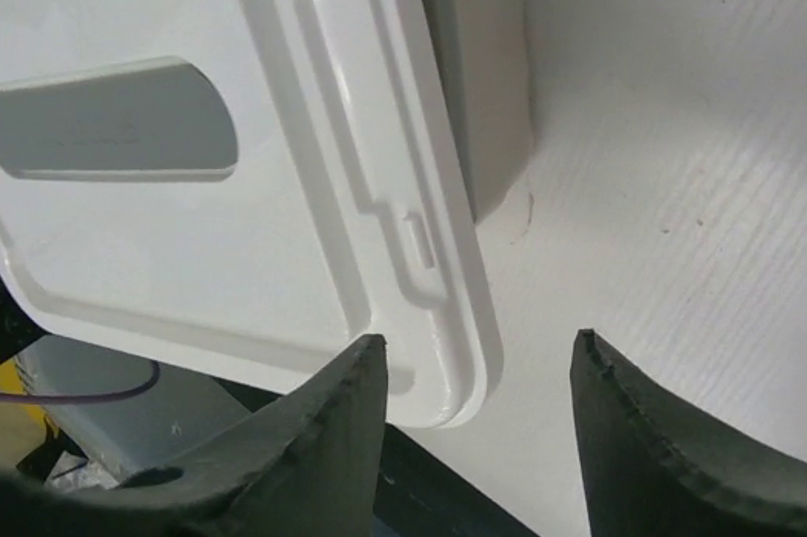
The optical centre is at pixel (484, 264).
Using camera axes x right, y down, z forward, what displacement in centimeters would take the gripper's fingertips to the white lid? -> (-8.0, -2.3, 7.1)
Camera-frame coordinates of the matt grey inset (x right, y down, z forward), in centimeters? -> (-12.3, -4.7, 22.6)
